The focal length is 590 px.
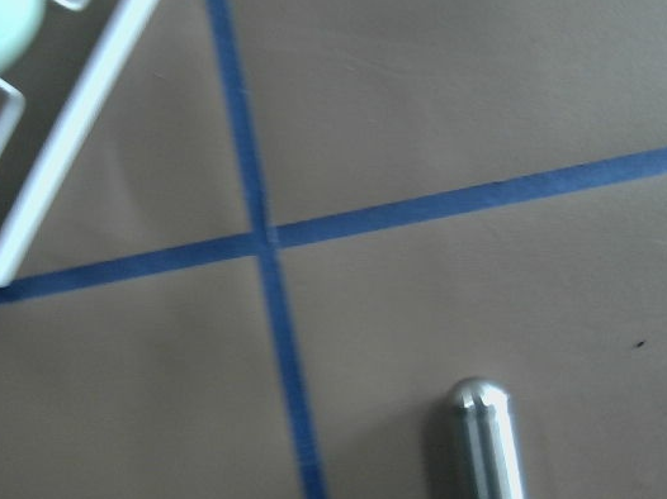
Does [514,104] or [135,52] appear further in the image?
[135,52]

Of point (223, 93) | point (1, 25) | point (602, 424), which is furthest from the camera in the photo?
point (223, 93)

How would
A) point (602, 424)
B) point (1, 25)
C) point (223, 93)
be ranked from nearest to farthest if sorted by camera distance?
point (1, 25) < point (602, 424) < point (223, 93)

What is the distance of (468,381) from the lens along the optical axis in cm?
23.0

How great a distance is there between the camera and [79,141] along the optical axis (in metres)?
0.257

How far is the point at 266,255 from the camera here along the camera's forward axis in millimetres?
245

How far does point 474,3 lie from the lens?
0.783ft

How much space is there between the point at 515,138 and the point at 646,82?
5.3 centimetres

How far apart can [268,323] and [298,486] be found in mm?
67

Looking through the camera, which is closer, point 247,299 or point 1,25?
point 1,25

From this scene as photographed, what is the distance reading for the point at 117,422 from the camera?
0.249 meters

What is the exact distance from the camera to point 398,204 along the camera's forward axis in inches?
9.40

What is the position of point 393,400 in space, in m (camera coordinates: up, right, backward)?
(-0.060, 0.024, -0.235)

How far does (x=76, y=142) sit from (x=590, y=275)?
22.0 centimetres

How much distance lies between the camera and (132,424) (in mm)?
249

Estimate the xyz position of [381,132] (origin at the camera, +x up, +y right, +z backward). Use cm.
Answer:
(4.8, 1.9, -24.1)

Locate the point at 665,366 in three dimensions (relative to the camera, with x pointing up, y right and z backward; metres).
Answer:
(-0.044, 0.124, -0.222)

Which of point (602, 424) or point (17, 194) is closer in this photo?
point (602, 424)

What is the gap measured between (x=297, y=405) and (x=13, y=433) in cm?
12.7

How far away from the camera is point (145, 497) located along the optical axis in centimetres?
24.6

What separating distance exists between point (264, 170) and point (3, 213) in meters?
0.118

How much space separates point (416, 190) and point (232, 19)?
4.22 inches

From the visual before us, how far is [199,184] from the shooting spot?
25.0 cm
